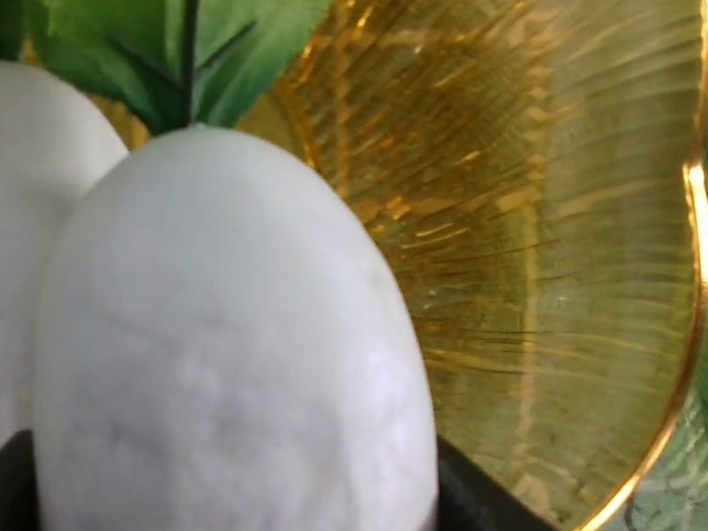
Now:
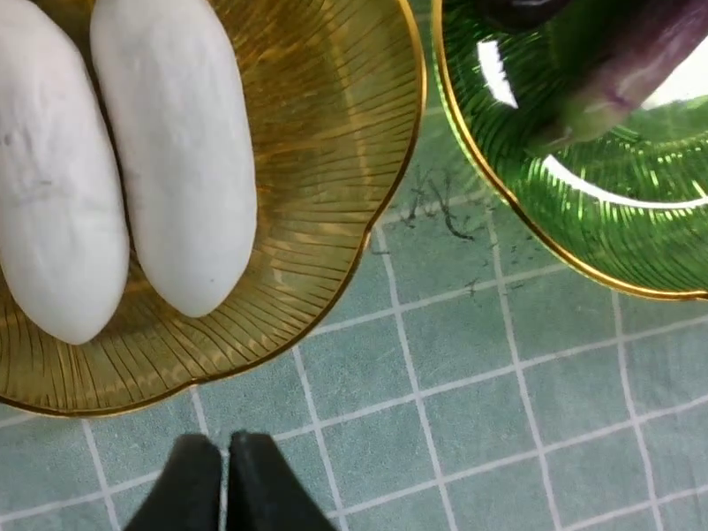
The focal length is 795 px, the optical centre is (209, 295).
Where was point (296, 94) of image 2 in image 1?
[448, 285]
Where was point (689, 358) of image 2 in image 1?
out of view
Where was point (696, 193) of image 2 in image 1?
out of view
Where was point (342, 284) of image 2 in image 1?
out of view
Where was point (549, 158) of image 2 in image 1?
out of view
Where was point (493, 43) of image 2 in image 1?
out of view
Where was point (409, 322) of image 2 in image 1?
out of view
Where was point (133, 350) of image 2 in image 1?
out of view
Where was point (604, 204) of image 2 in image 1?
out of view
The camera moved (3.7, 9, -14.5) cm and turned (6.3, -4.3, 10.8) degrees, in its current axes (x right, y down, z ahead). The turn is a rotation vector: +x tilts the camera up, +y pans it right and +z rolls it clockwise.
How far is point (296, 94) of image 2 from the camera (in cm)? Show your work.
In image 1: (448, 285)
Lens distortion: small
Without the rotation = (448, 285) rotated by (-6.3, 4.3, -10.8) degrees = (517, 321)
Shift in y = 321 − 94 = 227 px
Pixels from centre = 321 − 295 = 26 px
Depth = (focal length × move down − pixels from centre × move ahead) ÷ shift = (795 × 9 − 26 × (-14.5)) ÷ 227 = (7155 − (-377)) ÷ 227 = 7532 ÷ 227 = 33.2 cm
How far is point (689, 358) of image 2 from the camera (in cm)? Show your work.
In image 1: out of view, so can't triangulate
Estimated depth ≈ 36.5 cm
